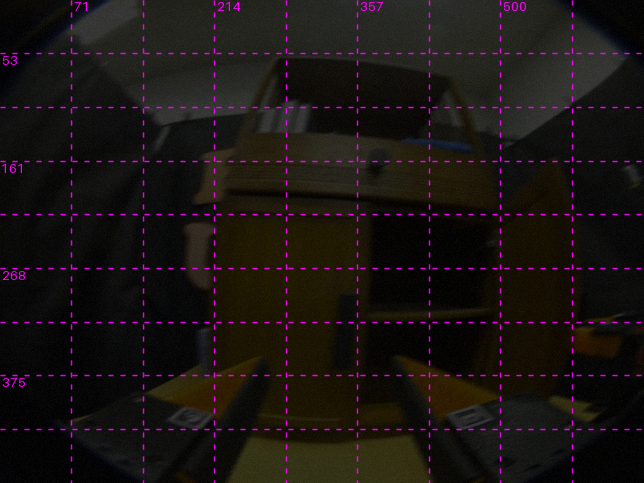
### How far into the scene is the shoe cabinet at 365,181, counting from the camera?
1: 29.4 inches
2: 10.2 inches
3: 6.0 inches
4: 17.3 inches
4

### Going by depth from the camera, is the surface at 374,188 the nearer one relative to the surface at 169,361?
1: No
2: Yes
2

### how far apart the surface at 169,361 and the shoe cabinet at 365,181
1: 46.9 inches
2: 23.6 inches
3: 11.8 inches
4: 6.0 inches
1

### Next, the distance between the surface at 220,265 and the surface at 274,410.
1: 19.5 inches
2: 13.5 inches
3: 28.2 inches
2

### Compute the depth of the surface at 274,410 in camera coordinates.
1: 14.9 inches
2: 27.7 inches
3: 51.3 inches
1

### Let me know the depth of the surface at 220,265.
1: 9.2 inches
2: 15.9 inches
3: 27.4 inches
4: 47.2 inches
2

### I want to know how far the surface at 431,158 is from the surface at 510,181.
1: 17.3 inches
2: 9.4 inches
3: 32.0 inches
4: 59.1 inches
3

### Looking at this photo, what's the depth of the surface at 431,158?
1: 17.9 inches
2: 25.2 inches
1

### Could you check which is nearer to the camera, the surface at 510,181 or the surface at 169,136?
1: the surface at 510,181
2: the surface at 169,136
1

